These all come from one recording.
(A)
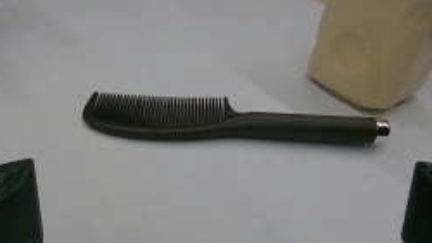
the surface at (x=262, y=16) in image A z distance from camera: 46.5 cm
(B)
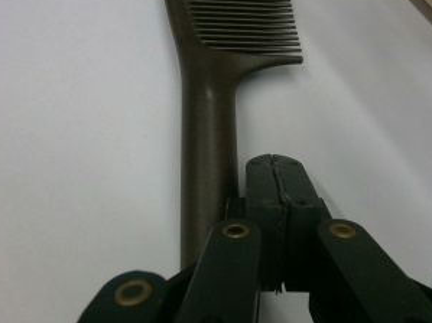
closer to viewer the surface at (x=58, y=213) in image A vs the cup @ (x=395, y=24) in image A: the surface at (x=58, y=213) in image A
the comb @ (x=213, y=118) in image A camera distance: 27.0 cm
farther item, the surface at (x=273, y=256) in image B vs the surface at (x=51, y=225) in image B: the surface at (x=51, y=225) in image B
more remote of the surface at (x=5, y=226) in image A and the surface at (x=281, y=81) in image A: the surface at (x=281, y=81) in image A
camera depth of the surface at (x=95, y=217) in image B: 11.2 cm
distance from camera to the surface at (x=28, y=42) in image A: 34.9 cm
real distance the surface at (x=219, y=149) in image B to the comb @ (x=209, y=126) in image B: 1.6 cm
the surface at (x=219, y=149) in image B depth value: 9.3 cm
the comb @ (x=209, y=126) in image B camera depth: 10.6 cm
